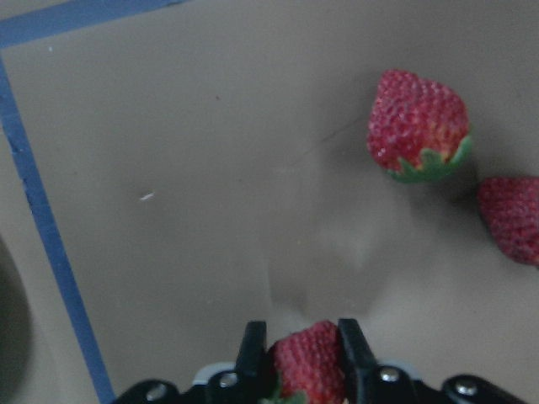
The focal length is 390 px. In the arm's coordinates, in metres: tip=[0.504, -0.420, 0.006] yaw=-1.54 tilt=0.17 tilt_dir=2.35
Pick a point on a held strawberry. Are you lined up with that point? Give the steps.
Held strawberry: at (311, 377)
Going straight down, the gripper lands at: (300, 344)
Gap right in the image ≈ 0.005 m
Gap up in the image ≈ 0.005 m (measured parallel to the ground, though from here the point appears below the landing spot)
Image right, in the arm's axes = (cos(yaw), sin(yaw)) = (cos(-1.54), sin(-1.54)) = (0.031, -1.000)
Image up, in the arm's axes = (-sin(yaw), cos(yaw)) = (1.000, 0.031)
Move = gap right × image right + gap up × image up = 0.005 × (0.031, -1.000) + 0.005 × (1.000, 0.031) = (0.005, -0.005) m
Target = tip + move = (0.504, -0.420) + (0.005, -0.005) = (0.509, -0.425) m
Length of the move = √(0.005² + (-0.005)²) = 0.007 m
Lined up (within 0.02 m)? 0.007 < 0.02, so yes
